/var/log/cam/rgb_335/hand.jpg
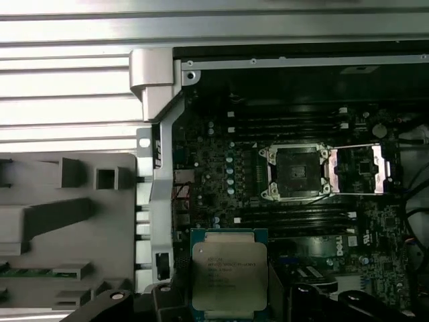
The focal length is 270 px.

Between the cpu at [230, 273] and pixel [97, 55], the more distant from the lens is pixel [97, 55].
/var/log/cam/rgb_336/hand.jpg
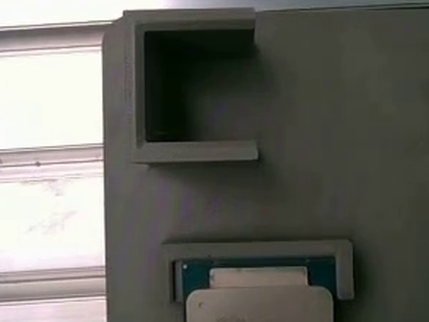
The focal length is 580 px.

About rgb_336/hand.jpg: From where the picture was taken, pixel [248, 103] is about 184 mm away.
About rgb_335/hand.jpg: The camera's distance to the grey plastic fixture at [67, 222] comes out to 310 mm.
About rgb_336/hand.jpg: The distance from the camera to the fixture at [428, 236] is 181 mm.
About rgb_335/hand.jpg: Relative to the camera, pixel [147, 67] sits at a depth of 206 mm.
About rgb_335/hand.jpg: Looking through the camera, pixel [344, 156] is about 357 mm away.
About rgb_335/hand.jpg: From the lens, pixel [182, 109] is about 220 mm away.
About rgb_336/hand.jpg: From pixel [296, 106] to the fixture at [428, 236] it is 59 mm.
